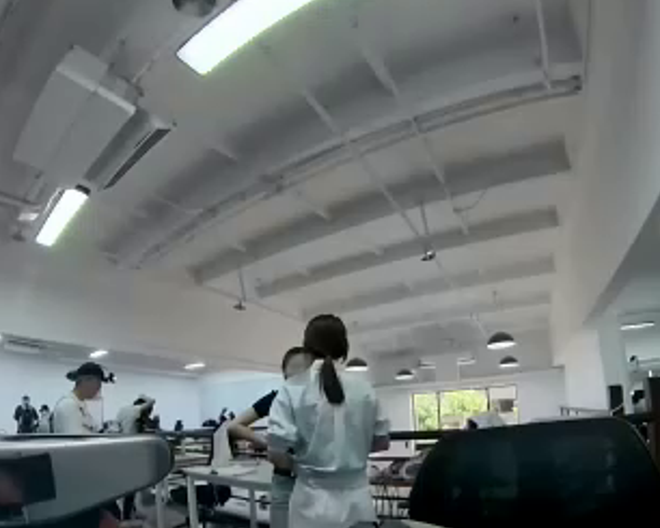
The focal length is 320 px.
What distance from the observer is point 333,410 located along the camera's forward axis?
1.036m

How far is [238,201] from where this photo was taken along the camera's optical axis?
349.7cm

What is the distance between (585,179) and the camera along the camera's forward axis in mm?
2533

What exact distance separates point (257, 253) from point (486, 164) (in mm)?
3230

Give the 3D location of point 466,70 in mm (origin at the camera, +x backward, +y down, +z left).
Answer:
(-2192, -1432, -905)

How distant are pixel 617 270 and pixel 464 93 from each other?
1773 millimetres

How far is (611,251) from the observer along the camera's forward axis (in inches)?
83.25

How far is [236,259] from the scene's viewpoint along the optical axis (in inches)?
200.36

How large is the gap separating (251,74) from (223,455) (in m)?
3.380

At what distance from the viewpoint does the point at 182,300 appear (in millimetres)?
5207

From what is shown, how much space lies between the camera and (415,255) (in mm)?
4819

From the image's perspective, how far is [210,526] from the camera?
2.672 meters

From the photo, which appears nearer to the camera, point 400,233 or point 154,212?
point 154,212

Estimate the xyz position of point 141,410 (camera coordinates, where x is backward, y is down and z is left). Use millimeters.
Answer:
(-3124, 1450, 2102)

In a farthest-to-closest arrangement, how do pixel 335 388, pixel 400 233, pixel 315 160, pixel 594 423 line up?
1. pixel 400 233
2. pixel 315 160
3. pixel 335 388
4. pixel 594 423

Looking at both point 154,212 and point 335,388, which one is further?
point 154,212

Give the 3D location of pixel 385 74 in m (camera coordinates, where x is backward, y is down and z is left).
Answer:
(-2.293, -1.359, -0.348)

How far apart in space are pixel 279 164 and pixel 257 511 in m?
3.426

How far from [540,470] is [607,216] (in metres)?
2.634

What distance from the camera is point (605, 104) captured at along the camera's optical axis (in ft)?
5.562

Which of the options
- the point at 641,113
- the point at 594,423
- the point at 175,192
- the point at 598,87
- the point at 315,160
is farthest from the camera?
the point at 175,192

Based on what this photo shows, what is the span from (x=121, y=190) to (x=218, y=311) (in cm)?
261.4

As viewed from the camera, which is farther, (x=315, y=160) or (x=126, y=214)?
(x=126, y=214)
